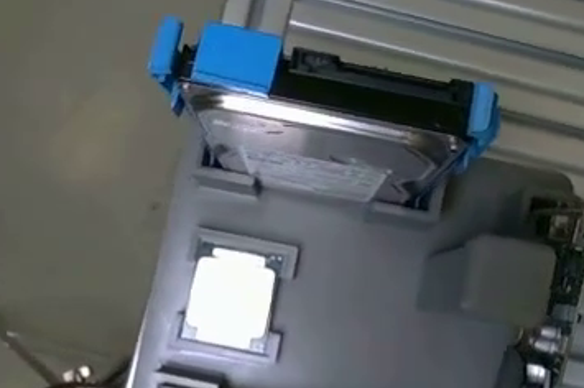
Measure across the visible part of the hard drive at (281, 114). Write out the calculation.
Actual size ≈ 11.2 cm
Opposite edges: (162, 87), (470, 157)
Size in the image = √((470 − 162)² + (157 − 87)²) = 316 px
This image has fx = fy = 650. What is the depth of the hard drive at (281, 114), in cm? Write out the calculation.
Depth = focal length × actual size / size in the image = 650 × 11.2 / 316 = 23.0 cm
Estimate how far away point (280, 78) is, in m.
0.211
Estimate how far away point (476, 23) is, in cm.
37.0
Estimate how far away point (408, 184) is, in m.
0.282
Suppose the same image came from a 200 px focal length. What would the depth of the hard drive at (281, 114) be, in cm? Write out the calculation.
Depth = focal length × actual size / size in the image = 200 × 11.2 / 316 = 7.1 cm
